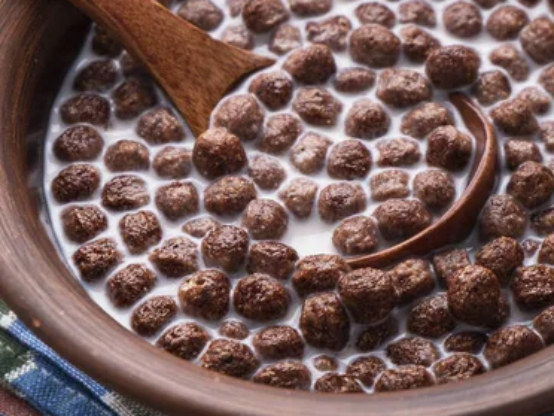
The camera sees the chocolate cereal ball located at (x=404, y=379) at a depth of 376 millimeters.
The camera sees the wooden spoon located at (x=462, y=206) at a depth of 400 millimeters.
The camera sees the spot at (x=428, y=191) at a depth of 407 millimeters.
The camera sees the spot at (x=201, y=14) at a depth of 445 millimeters.
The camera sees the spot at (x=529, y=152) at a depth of 413 millimeters.
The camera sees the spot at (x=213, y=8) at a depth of 447 millimeters.
